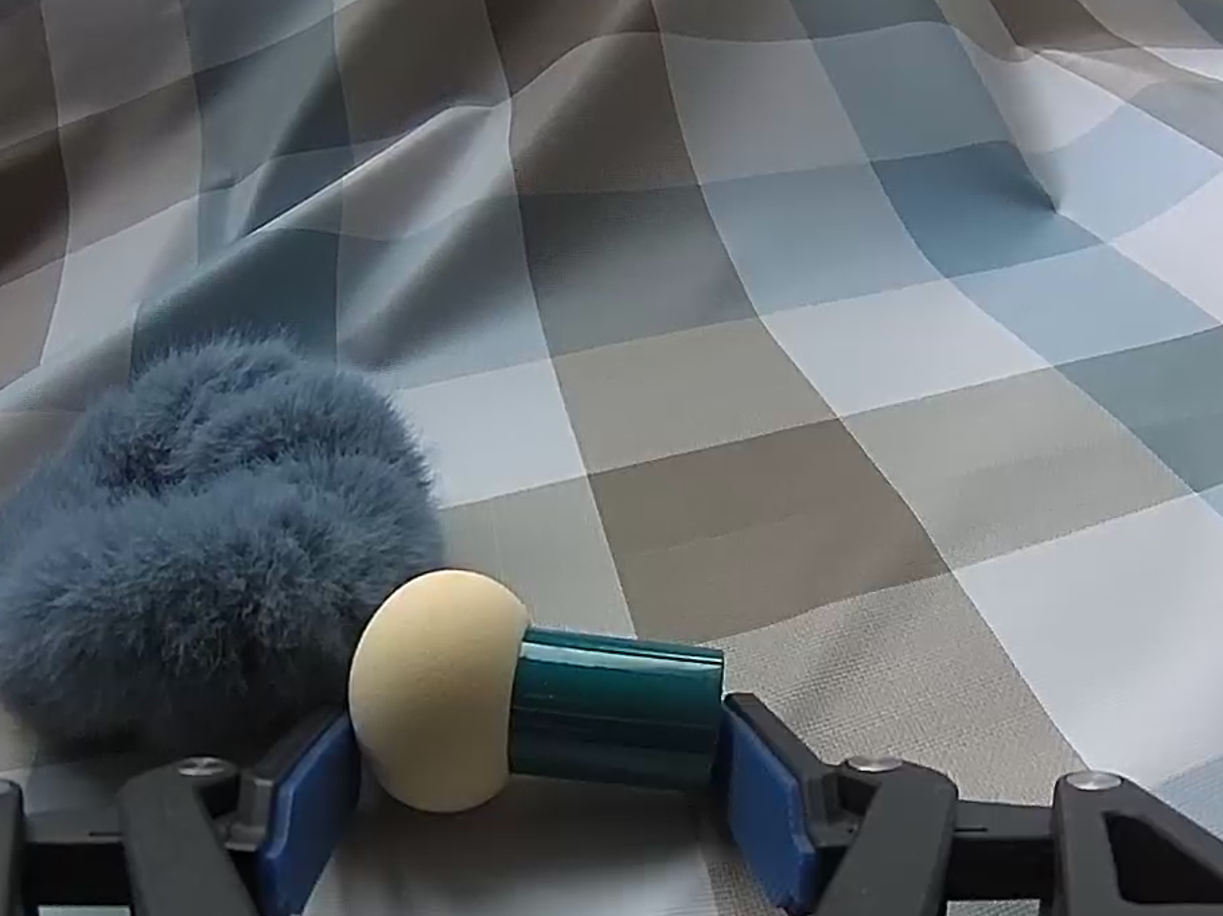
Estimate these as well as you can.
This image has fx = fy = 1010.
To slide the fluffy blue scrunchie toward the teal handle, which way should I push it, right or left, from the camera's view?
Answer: Right.
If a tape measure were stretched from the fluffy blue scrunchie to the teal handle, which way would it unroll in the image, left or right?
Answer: Right.
